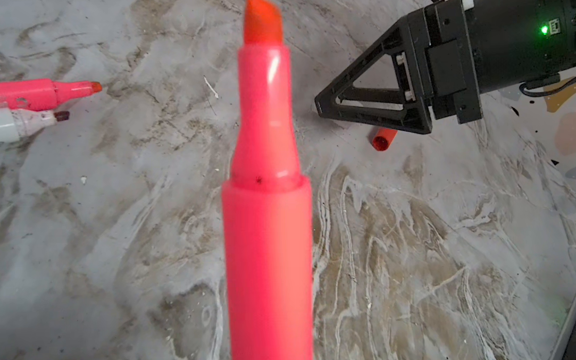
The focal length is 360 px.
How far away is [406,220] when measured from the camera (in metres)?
0.304

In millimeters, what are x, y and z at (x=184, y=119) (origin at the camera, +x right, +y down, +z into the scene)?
(-68, -37, 236)

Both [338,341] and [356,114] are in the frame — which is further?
[356,114]

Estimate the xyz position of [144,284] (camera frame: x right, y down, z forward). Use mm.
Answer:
(-71, 49, 176)

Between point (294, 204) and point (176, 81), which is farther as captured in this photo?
point (176, 81)

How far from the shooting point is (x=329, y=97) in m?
0.260

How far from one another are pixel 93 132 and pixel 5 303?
9.1cm

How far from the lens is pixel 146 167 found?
20.6 cm

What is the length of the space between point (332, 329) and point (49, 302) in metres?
0.151

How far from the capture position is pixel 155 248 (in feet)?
0.614

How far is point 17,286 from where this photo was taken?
150mm

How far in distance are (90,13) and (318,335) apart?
24.2cm

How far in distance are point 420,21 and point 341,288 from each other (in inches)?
6.27

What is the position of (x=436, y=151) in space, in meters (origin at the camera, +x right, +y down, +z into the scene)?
(0.157, -0.027, 0.382)

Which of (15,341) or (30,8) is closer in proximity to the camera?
(15,341)

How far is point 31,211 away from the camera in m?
0.166

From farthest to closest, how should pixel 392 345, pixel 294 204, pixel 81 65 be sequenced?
pixel 392 345, pixel 81 65, pixel 294 204

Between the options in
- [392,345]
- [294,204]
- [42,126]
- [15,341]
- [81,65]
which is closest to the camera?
[294,204]

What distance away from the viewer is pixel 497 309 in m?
0.311

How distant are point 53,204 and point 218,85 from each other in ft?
0.446

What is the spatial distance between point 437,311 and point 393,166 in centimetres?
12.1

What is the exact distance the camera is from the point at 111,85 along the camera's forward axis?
22.0 centimetres

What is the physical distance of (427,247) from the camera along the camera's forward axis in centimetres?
30.2
